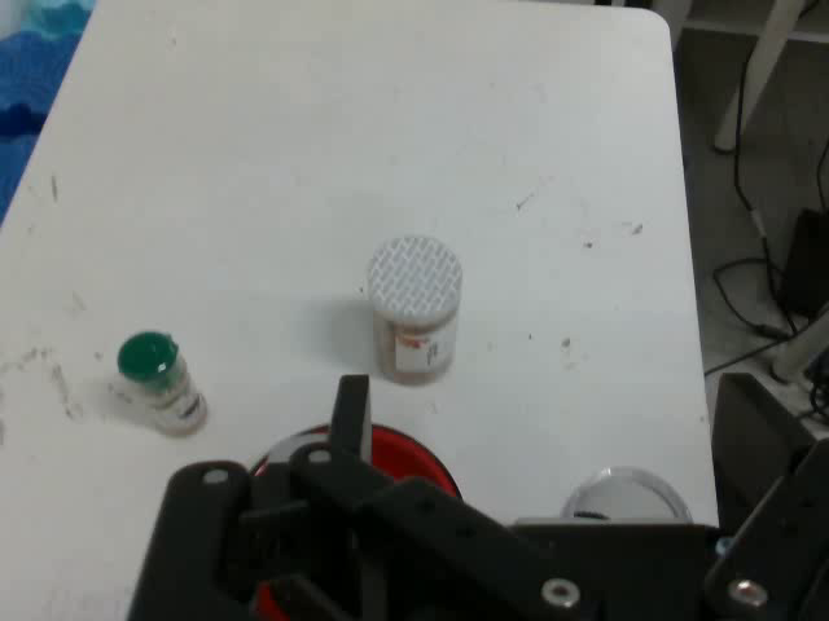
[request] What width must the gripper clear to close on the jar located at [416, 274]?
[reply] 5.7 cm
[request] Need depth of the jar located at [416, 274] from the camera.
[reply] 52.5 cm
